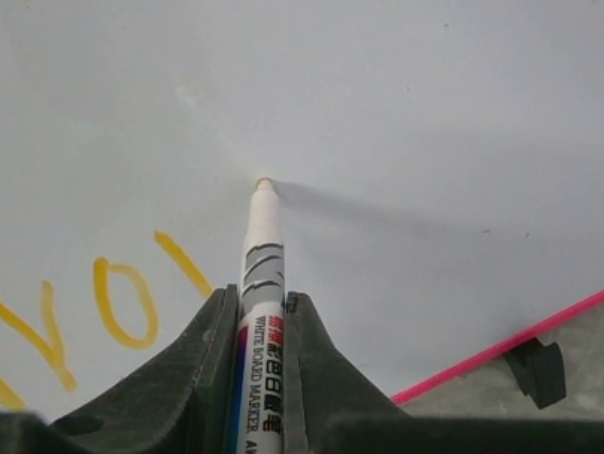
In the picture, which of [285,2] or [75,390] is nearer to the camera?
[285,2]

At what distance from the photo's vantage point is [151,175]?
16.9 cm

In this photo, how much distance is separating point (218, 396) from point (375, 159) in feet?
0.34

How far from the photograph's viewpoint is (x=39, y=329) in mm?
190

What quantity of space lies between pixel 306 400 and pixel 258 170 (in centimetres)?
10.4

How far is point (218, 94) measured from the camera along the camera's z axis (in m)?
0.16

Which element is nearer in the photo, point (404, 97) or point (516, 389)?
point (404, 97)

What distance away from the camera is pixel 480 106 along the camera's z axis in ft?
0.61

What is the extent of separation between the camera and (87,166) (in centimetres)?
16.2

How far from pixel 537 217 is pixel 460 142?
5.1cm

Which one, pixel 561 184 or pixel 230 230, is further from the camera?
pixel 561 184

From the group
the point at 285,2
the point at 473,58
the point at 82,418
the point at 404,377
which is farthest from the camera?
the point at 404,377

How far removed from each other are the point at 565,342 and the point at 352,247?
13.7 centimetres

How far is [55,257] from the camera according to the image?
0.18 meters

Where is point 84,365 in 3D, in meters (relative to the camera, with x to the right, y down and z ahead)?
(-0.069, 0.044, 0.204)

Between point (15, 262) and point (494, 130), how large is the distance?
141 millimetres

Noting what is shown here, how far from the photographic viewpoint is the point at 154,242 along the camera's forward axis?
182 mm

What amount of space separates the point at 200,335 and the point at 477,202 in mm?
126

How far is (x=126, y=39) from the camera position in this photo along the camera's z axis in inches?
5.73

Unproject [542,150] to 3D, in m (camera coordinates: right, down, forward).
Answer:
(0.075, -0.024, 0.203)

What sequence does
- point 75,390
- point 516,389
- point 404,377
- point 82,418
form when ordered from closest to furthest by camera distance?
point 82,418, point 75,390, point 404,377, point 516,389

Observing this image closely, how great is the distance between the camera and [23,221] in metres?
0.17

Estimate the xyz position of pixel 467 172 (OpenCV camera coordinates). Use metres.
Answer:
(0.051, -0.017, 0.199)
